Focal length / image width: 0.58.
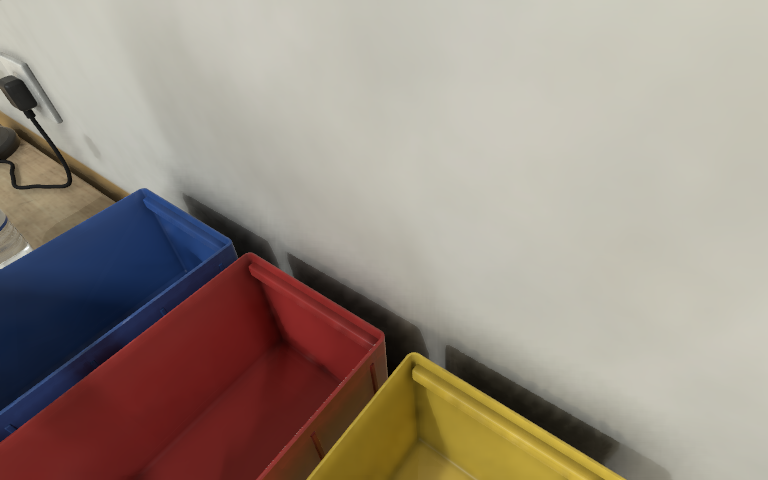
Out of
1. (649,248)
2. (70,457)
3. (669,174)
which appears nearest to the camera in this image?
(669,174)

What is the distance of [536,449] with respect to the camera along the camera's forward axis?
0.843 feet

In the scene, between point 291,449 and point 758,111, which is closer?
point 758,111

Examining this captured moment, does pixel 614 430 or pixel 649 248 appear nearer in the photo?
pixel 649 248

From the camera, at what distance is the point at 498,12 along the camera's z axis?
0.16m

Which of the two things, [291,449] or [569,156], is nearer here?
[569,156]

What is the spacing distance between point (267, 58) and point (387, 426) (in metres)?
0.25

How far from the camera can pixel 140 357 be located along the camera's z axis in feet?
1.09

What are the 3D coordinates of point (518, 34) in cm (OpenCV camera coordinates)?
(4.9, -7.4, 16.3)

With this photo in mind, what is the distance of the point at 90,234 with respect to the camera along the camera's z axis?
0.44m

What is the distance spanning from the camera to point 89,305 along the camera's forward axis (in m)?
0.46

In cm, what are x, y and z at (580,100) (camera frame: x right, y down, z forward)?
(7.1, -5.0, 16.3)

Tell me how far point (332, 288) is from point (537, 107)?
0.863 ft

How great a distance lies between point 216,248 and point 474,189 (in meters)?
0.27

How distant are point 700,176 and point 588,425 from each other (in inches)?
7.37

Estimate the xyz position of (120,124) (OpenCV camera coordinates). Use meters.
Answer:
(-0.286, -0.125, 0.488)

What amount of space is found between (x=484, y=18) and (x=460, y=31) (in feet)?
0.04

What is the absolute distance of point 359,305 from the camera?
383 mm

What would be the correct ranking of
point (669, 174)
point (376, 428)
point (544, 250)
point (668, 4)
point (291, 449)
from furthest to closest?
point (376, 428) > point (291, 449) > point (544, 250) > point (669, 174) > point (668, 4)

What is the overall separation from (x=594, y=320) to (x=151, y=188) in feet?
1.73

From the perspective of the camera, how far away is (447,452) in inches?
14.16

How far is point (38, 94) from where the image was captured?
1.944 feet

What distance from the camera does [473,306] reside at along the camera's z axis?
280mm
